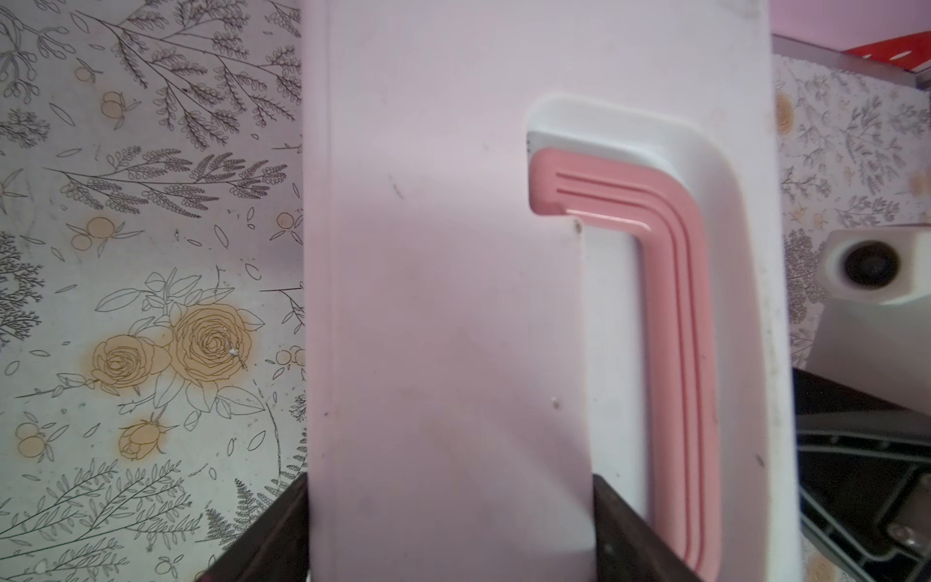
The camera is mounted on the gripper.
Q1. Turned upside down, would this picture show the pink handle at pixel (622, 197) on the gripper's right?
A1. no

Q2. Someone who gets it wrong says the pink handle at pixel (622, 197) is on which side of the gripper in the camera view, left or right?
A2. left

